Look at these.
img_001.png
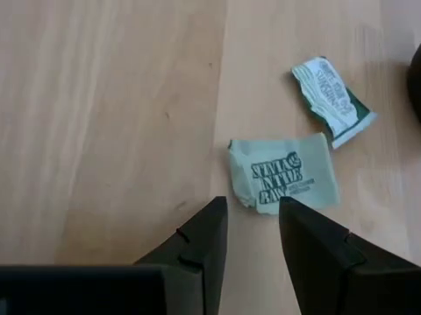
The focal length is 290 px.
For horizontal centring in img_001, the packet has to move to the left.
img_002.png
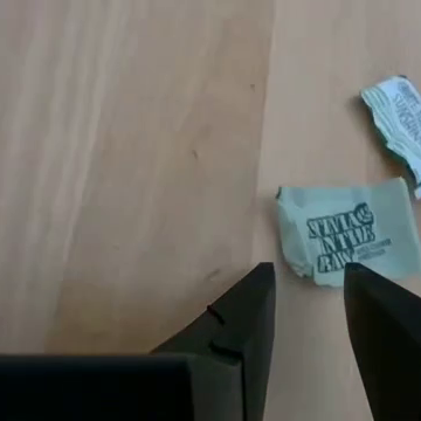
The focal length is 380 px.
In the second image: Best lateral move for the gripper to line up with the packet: right.
